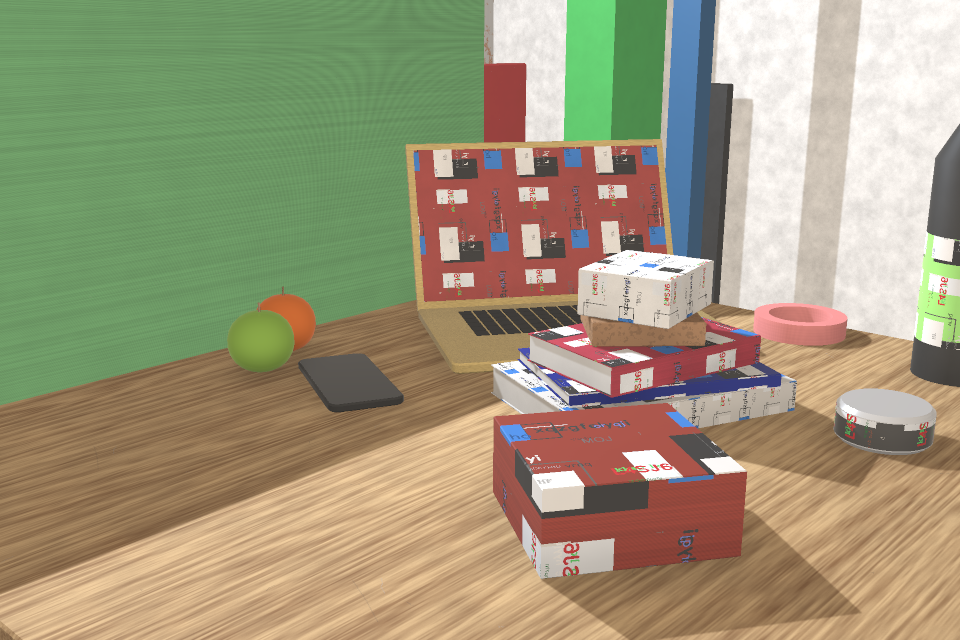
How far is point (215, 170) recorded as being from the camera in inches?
51.09

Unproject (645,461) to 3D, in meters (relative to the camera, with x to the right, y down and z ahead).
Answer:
(0.116, 0.099, 0.723)

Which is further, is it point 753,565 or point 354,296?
point 354,296

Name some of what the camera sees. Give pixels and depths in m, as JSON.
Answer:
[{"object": "box", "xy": [645, 288], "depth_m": 0.947}, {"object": "book", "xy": [640, 361], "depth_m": 0.928}]

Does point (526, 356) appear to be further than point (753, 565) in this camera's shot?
Yes

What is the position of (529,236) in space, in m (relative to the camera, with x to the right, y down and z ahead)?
(0.066, -0.112, 1.377)

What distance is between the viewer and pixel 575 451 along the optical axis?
0.740m

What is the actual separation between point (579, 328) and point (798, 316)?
1.354 feet

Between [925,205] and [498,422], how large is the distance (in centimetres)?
288.6

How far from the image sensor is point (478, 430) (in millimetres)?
958

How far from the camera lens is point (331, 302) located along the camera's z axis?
1.481 metres

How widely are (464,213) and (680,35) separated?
182.8 cm

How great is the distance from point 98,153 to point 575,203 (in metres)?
0.608

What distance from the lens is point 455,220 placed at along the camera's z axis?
135.9 cm

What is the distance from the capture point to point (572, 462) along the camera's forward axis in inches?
28.37

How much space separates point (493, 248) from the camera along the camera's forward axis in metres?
1.365

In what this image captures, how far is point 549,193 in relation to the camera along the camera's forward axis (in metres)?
1.390

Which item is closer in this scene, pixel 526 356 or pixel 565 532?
pixel 565 532
